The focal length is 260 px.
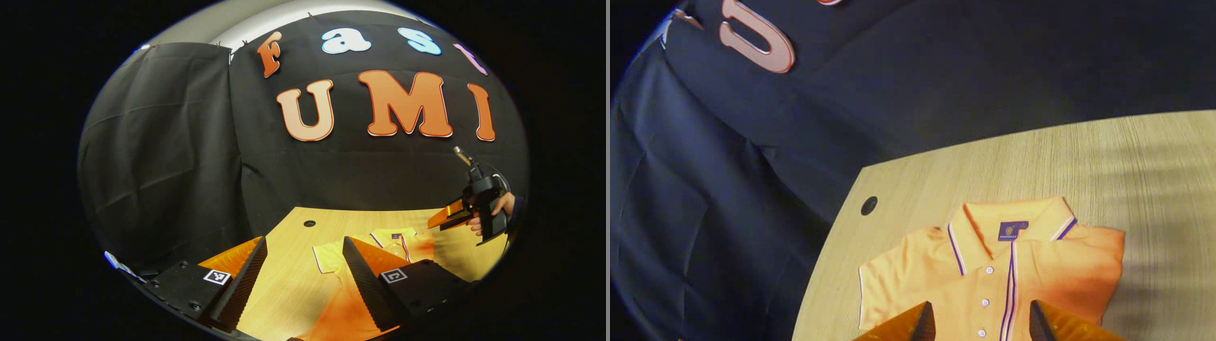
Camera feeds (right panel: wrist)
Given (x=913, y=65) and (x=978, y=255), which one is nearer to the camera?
(x=978, y=255)

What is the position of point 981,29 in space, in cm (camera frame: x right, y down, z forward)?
(7.1, -19.9, 26.6)

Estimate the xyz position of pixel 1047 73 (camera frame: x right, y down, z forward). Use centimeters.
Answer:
(16.7, -15.1, 28.6)

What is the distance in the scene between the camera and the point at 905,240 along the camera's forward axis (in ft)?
1.259

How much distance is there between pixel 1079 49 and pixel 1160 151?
0.178 metres

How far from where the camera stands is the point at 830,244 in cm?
59.0

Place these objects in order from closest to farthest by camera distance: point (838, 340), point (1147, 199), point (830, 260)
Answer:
point (1147, 199), point (838, 340), point (830, 260)

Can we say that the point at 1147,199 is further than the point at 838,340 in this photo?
No

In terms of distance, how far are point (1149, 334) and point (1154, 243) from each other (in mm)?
104

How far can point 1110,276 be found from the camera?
0.168 m

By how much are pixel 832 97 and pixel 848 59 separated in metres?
0.132

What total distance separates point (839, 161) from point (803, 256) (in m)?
0.413

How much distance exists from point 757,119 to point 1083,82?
2.540 ft

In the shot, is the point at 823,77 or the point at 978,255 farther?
the point at 823,77

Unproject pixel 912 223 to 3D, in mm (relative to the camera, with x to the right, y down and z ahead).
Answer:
(-3, 100, 431)

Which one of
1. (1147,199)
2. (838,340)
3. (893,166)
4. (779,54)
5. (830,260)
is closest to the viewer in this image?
(1147,199)

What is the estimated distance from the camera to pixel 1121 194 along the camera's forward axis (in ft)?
0.723

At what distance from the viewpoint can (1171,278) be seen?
123 mm

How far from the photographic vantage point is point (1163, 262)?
140mm

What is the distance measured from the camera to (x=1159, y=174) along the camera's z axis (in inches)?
7.73

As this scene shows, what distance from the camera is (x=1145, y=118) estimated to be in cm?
25.4

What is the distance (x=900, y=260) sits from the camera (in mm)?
371

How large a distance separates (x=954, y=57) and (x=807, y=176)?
655 millimetres
